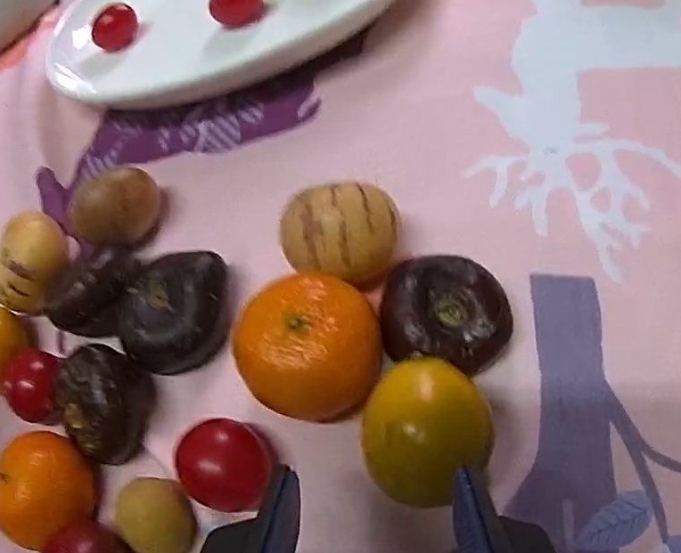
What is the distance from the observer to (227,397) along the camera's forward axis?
19.2 cm

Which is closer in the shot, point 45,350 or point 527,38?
point 45,350

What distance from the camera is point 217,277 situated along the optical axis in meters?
0.20

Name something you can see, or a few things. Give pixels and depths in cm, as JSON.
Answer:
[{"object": "yellow-orange fruit", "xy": [425, 431], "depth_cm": 13.1}, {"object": "red tomato", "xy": [225, 465], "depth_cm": 15.8}]

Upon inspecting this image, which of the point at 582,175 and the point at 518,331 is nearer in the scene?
the point at 518,331

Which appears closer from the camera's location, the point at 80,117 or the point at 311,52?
the point at 311,52

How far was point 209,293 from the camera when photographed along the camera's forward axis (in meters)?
0.19

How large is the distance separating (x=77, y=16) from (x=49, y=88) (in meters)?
0.06

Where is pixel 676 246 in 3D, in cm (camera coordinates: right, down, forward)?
(12.4, -1.5, 17.6)

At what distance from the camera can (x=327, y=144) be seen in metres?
0.24

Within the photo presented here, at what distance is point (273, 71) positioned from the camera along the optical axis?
250 mm

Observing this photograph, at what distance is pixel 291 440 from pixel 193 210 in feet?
0.38

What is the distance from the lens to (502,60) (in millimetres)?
243

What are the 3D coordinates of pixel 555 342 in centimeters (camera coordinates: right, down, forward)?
(7.2, 2.1, 17.3)

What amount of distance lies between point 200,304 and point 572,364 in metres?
0.13

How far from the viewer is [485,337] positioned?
0.17 metres

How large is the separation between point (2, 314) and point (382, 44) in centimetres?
22.6

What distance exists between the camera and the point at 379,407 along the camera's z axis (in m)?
0.14
